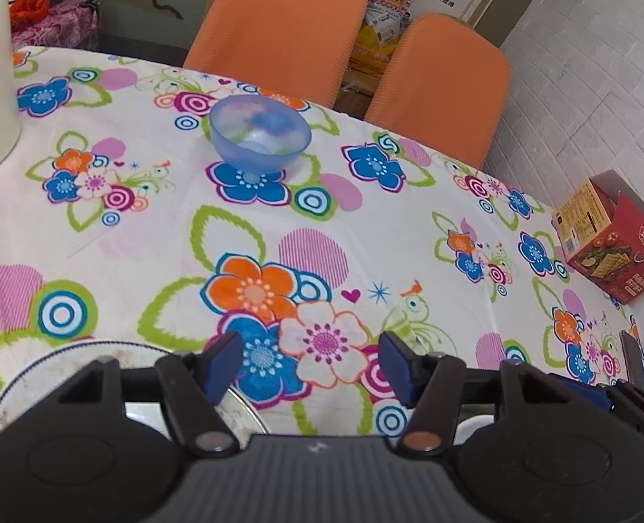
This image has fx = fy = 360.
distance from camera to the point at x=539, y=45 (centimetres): 86.1
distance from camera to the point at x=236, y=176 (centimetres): 32.1
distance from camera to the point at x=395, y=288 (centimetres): 31.7
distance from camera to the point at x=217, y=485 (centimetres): 4.8
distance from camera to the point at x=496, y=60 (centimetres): 76.9
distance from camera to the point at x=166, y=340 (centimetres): 21.6
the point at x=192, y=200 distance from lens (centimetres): 28.7
